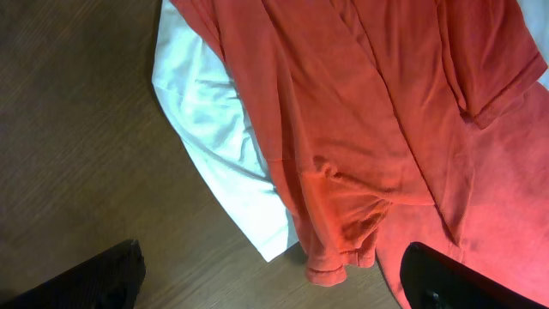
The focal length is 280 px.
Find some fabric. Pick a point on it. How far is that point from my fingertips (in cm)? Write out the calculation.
Where the fingertips would meet: at (271, 255), depth ≈ 9.5 cm
Fabric: at (201, 104), depth ≈ 26.3 cm
Forward = object depth - fingertip depth = 26.3 - 9.5 = 16.8 cm
Right of the fingertips ≈ -6.7 cm
Down from the fingertips ≈ -8.1 cm
Straight-line distance = sqrt(forward^2 + right^2 + down^2) = sqrt(16.8^2 + (-6.7)^2 + (-8.1)^2) = 19.8 cm
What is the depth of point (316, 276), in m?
0.272
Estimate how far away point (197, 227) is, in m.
0.300
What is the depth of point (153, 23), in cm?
25.4
